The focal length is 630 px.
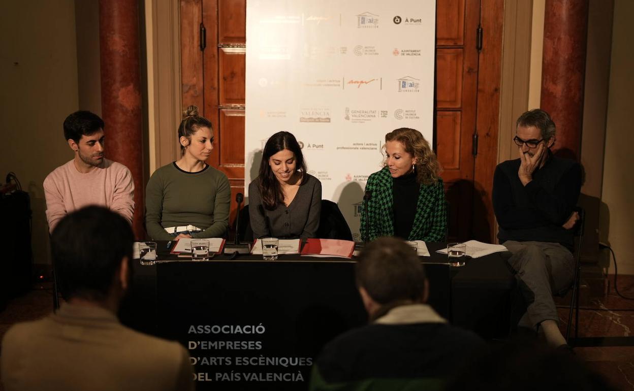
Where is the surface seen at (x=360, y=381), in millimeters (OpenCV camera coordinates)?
(96, 408, 1385)

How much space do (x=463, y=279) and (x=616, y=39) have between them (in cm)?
302

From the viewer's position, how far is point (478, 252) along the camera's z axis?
3.08 meters

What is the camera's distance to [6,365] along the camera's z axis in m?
1.38

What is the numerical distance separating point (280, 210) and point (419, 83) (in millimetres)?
1793

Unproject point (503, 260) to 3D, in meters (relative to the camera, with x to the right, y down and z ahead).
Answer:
(0.90, 0.31, 3.03)

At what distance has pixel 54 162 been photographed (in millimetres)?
4973

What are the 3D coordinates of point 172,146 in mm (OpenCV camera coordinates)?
(-1136, -387, 4965)

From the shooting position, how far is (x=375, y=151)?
190 inches

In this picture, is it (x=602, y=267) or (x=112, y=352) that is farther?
(x=602, y=267)

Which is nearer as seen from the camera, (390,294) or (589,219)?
(390,294)

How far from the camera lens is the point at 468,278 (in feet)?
8.75

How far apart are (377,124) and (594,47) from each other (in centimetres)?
170

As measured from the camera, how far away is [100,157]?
3.53m

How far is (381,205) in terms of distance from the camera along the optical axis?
3.70 metres

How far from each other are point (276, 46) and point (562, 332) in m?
2.84

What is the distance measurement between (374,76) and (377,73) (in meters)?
0.03

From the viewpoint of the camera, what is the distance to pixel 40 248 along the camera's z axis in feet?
16.6

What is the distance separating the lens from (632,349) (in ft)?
11.9

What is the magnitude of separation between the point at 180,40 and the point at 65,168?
1.73 metres

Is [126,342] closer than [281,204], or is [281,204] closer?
[126,342]

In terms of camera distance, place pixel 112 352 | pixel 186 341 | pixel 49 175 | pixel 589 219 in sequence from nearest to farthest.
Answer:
pixel 112 352 → pixel 186 341 → pixel 49 175 → pixel 589 219

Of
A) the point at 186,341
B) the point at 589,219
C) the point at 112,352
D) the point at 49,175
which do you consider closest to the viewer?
the point at 112,352
